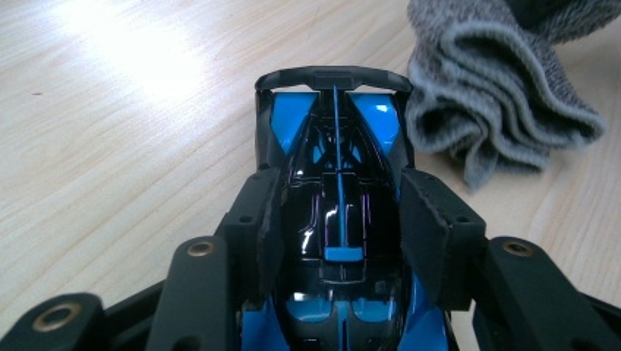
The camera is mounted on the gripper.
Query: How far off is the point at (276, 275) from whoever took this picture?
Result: Its depth is about 3.3 in.
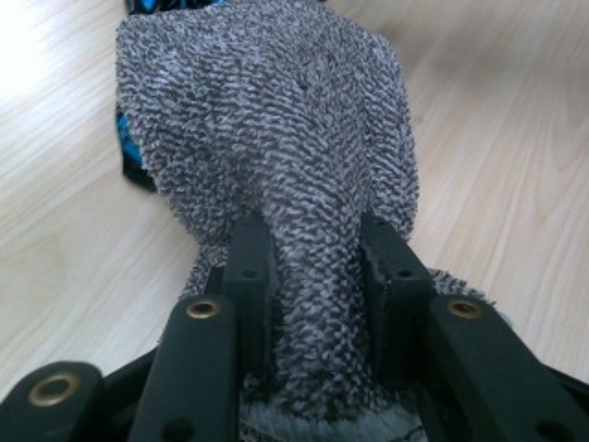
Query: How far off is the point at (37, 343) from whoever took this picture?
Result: Its depth is about 5.8 in.
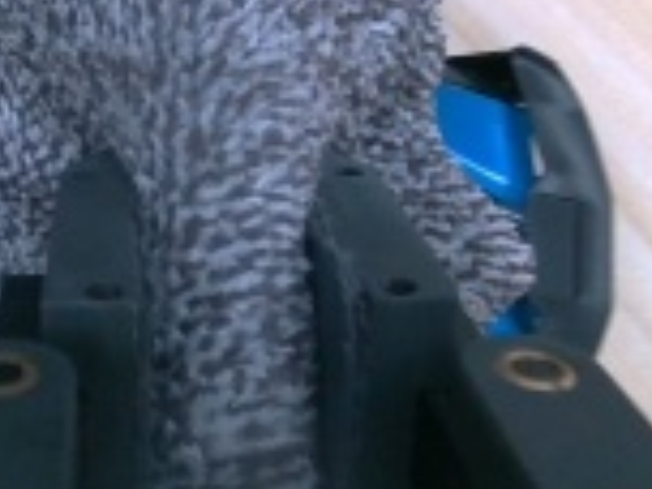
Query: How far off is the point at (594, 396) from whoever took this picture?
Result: Its depth is about 3.0 in.
